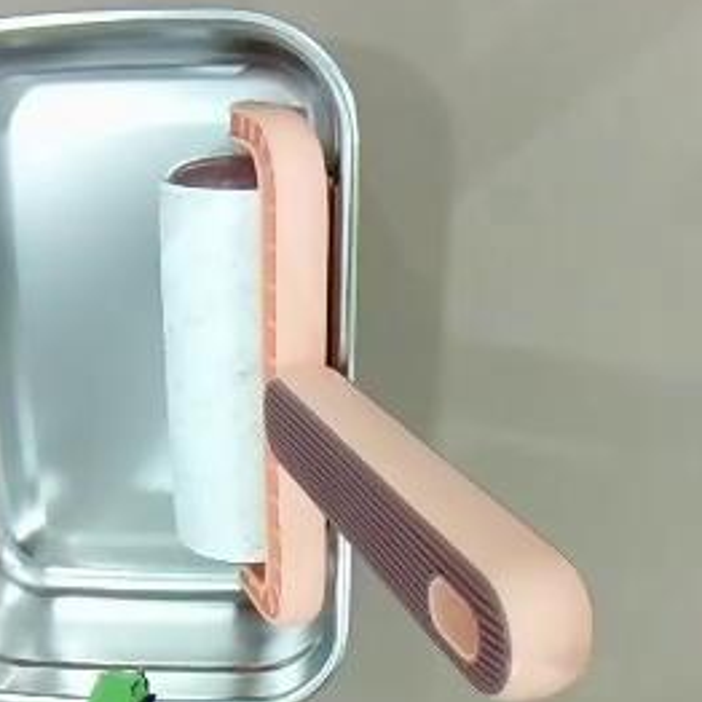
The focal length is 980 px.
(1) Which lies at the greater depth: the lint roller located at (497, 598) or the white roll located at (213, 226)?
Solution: the white roll
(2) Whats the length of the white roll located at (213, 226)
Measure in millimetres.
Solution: about 105 mm
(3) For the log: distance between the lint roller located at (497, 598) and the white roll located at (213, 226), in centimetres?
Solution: about 12.6 cm
